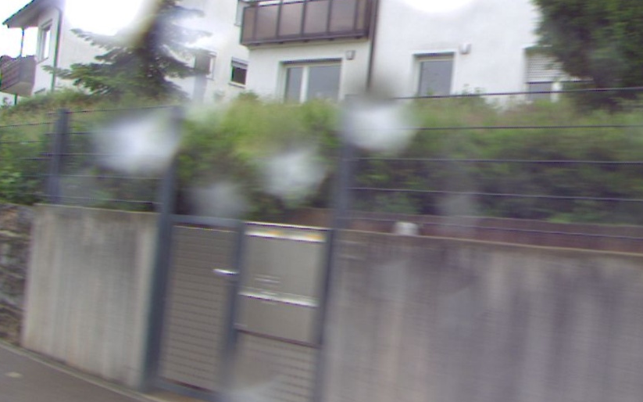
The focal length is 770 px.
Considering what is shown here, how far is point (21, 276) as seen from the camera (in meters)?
9.01

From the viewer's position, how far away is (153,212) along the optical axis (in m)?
7.55

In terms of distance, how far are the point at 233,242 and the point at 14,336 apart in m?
3.50

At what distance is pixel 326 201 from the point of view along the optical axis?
25.7 ft

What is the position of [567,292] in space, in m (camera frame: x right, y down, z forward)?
(1.38, 0.49, 4.19)

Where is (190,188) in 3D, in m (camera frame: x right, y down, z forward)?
(-1.12, -0.08, 7.30)

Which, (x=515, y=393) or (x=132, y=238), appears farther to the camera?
(x=132, y=238)

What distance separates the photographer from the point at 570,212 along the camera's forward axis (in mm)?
5735

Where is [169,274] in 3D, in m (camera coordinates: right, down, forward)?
(-1.22, 0.61, 6.77)

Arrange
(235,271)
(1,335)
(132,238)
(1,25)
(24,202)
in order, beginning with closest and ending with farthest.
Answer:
(235,271), (132,238), (1,335), (24,202), (1,25)

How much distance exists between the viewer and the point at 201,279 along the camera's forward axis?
21.2 ft

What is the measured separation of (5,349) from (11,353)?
73mm

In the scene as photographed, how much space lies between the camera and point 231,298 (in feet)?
20.6

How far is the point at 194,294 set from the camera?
6.74 metres

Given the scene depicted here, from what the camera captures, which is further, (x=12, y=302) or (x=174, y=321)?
(x=12, y=302)

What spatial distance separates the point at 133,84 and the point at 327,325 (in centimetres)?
1341

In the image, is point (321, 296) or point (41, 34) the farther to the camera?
point (41, 34)

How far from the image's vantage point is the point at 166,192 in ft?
22.7

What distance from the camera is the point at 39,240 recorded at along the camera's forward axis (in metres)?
8.40

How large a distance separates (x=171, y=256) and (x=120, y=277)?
0.73 metres

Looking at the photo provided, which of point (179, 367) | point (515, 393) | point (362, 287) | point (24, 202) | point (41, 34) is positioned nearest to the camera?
point (515, 393)

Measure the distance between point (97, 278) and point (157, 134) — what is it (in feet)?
5.06

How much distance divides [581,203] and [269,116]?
25.8 feet
